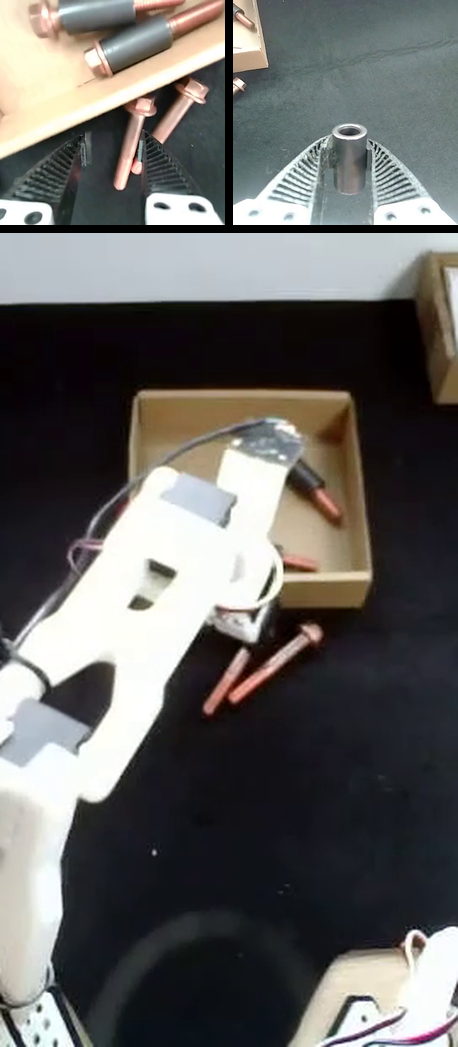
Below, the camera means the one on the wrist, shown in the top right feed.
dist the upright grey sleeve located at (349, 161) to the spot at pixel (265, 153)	0.19 m
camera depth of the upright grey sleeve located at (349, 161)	0.12 m
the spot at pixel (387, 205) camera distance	0.08 m
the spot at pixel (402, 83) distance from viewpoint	0.33 m
